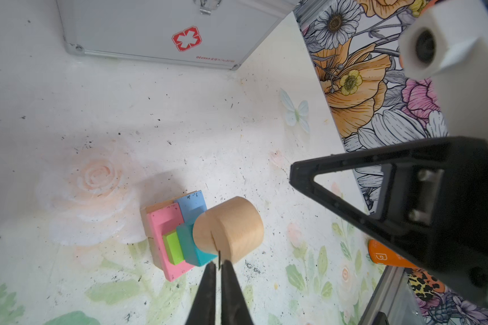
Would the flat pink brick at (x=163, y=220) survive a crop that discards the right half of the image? yes
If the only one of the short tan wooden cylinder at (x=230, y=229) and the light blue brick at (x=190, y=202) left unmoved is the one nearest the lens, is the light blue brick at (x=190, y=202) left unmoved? no
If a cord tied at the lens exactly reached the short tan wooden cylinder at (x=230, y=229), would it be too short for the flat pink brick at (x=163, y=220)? yes
